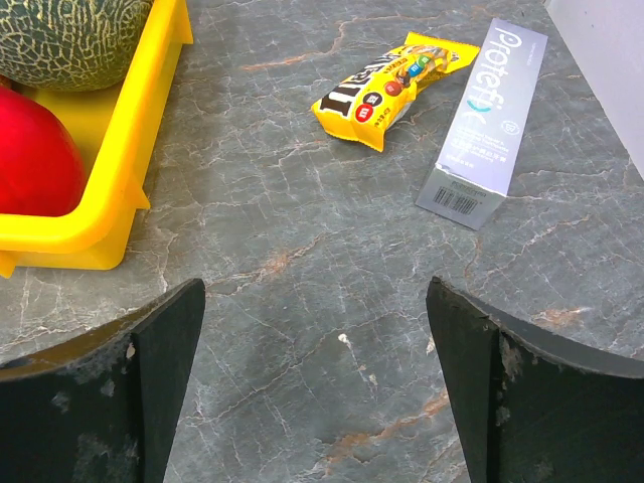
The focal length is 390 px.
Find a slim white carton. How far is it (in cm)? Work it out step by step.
Location: (483, 121)
Edges: (457, 110), (522, 138)
Apparent span = sqrt((522 - 457)^2 + (138 - 110)^2) = 71 px
Physical span ≈ 4.3 cm
Depth = focal length * physical span / apparent span = 390 * 4.3 / 71 = 23.6 cm
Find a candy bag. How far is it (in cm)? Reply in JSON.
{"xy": [392, 86], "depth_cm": 25.3}
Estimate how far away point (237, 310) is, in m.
0.210
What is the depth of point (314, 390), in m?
0.194
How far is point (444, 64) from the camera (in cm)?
27.8
